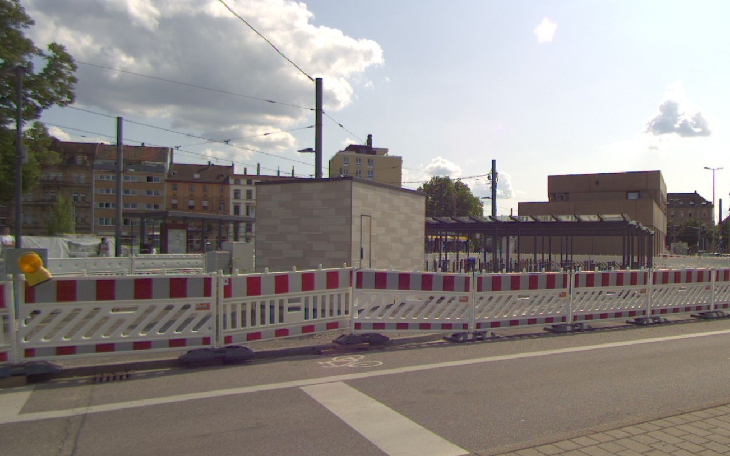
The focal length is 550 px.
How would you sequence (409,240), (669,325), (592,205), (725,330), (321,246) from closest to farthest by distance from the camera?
(725,330)
(669,325)
(321,246)
(409,240)
(592,205)

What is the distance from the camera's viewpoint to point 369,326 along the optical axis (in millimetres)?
8550

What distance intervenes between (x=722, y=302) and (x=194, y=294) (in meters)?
11.5

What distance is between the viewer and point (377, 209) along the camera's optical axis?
13.2m

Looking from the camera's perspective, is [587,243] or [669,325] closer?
[669,325]

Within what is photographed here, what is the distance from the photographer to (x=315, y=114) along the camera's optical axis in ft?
64.8

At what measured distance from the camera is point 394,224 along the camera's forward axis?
13.9 meters

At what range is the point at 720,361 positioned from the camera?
6.32 m

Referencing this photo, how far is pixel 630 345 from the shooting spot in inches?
311

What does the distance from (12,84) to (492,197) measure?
94.2 feet

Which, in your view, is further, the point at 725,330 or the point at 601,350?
the point at 725,330

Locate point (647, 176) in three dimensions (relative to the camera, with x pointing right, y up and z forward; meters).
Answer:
(22.77, 4.04, 42.38)

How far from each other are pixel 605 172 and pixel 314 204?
1505 inches

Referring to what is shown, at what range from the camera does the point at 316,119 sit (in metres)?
19.7

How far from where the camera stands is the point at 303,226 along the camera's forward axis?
41.6 ft

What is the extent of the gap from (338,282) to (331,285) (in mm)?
133

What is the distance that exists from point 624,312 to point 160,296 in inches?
331

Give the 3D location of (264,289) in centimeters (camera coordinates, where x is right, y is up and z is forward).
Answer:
(-138, -83, 793)

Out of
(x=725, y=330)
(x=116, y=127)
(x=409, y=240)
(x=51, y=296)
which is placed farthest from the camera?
(x=116, y=127)

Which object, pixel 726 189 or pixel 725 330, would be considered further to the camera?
pixel 726 189

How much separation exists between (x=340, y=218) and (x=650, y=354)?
696cm

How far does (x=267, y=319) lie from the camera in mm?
12207

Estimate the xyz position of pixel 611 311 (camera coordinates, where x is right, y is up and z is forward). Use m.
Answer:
(4.89, -1.60, 10.44)
